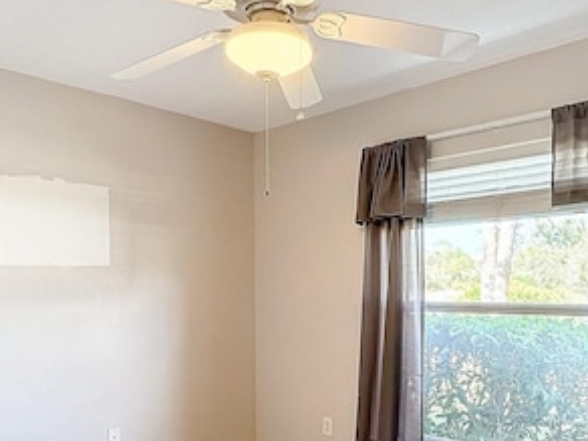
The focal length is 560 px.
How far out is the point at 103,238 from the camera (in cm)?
324

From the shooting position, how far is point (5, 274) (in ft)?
9.25

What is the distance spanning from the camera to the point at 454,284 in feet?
9.92

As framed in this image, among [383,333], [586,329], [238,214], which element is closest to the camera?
[586,329]

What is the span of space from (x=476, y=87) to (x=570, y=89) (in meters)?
0.46

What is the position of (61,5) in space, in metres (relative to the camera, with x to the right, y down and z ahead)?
(-0.92, -0.83, 2.33)

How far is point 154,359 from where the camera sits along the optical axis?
3.40 meters

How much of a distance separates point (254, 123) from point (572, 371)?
248cm

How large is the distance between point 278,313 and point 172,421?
1.01 meters

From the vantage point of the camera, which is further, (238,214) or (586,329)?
(238,214)

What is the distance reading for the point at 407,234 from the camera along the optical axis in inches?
121

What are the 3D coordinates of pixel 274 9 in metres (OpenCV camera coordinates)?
(-0.06, -0.57, 1.65)

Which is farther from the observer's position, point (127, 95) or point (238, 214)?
point (238, 214)

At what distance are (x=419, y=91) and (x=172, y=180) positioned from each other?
1.58 meters

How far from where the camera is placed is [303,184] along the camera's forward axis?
3.75m

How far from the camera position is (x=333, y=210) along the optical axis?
11.6ft

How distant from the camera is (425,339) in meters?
3.07

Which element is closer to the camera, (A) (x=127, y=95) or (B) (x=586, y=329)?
(B) (x=586, y=329)

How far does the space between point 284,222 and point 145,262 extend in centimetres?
97

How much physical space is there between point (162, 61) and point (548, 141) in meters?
1.80

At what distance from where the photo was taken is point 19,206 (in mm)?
2911

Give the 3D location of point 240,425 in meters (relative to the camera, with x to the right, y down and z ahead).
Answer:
(-0.38, 1.47, 3.81)

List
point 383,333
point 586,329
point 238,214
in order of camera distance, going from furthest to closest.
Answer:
1. point 238,214
2. point 383,333
3. point 586,329
